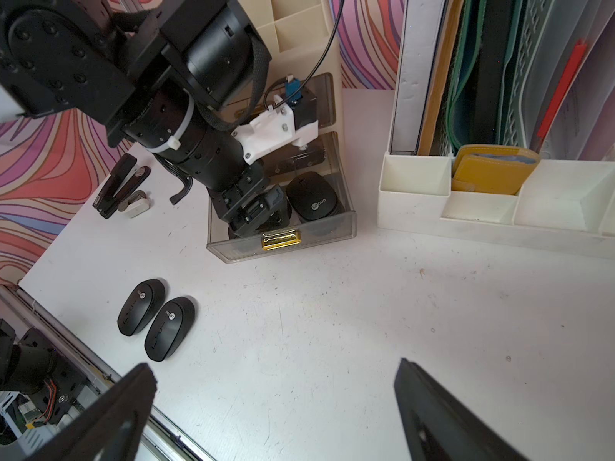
Check whether the distance from the camera to the spot at pixel [165, 238] exceeds 20 cm. Reply YES or NO. YES
How far away does the spot at pixel [215, 135] sit from the point where this was shot? Close to 24 cm.
What's the z-distance of the spot at pixel [549, 303] from the camera? Close to 36 cm.
What's the range from the camera to the spot at pixel [495, 171]? 35 cm from the camera.
how far is the spot at pixel [165, 238] from the spot at pixel [344, 296] in real life Best guess: 38 cm.
Is the spot at pixel [344, 296] more than 70 cm from where the picture was taken? Reply YES or NO. NO
So how far away from us is the spot at pixel [451, 233] in this picture? 42 cm, roughly.
how far apart the spot at pixel [495, 171] and the spot at pixel [215, 135] Somewhere around 34 cm.
